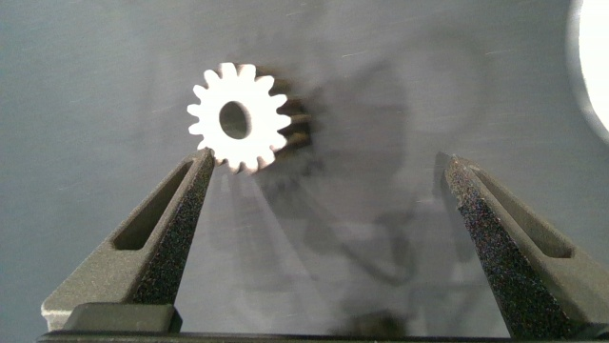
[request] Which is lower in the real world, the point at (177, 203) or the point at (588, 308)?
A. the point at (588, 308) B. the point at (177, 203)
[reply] B. the point at (177, 203)
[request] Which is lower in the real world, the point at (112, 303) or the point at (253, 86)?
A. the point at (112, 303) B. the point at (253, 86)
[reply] B. the point at (253, 86)
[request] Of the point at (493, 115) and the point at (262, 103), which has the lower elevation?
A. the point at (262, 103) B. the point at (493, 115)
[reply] B. the point at (493, 115)
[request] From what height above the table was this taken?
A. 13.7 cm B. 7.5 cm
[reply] A. 13.7 cm
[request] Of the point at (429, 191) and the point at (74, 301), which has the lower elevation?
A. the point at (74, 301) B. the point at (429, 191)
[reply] B. the point at (429, 191)
